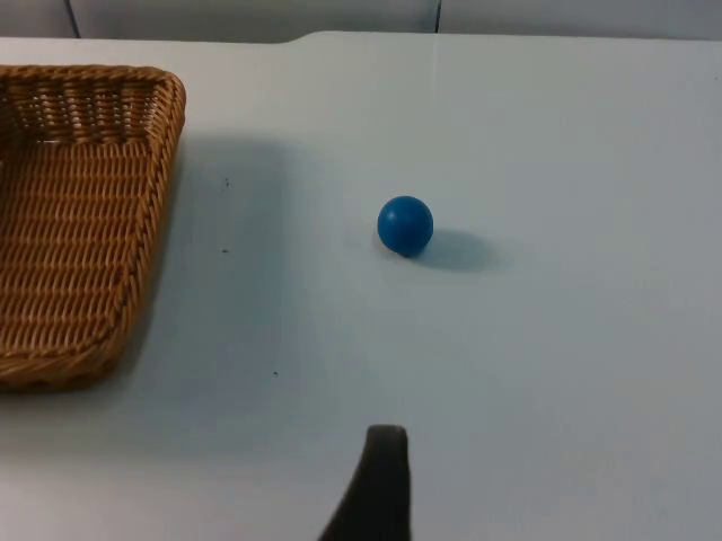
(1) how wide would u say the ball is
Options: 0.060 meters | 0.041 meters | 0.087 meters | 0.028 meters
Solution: 0.041 meters
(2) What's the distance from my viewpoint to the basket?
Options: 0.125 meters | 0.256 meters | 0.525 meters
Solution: 0.525 meters
